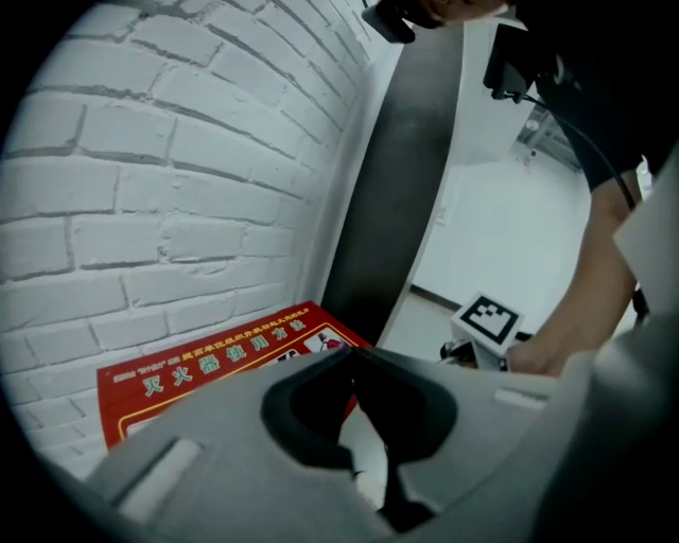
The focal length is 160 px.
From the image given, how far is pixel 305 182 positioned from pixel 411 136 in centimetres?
29.6

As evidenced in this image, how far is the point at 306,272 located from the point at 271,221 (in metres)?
0.16

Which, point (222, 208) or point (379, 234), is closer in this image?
point (222, 208)

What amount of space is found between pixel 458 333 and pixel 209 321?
36.6cm

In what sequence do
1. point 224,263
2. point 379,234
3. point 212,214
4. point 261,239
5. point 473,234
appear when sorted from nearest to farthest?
point 212,214, point 224,263, point 261,239, point 379,234, point 473,234

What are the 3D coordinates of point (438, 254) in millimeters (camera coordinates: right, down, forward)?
(617, -100, 936)

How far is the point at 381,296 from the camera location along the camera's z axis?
1.279ft

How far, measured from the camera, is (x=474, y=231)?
85.0cm

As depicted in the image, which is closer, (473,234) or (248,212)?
(248,212)

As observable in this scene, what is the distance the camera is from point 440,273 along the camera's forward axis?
3.016 ft

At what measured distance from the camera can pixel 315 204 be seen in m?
0.34

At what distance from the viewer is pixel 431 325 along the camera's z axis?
0.87 metres

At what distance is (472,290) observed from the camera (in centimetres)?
82.4

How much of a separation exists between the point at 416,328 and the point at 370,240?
0.78 meters

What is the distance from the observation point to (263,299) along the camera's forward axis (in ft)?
1.06

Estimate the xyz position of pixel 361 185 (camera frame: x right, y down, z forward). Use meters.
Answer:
(0.050, -0.227, 0.397)

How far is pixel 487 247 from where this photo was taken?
0.81 m

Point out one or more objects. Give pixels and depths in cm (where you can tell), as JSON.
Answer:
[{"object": "white brick wall", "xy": [159, 191]}, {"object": "dark pillar", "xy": [404, 160], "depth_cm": 33.3}, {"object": "lid", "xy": [202, 371]}]
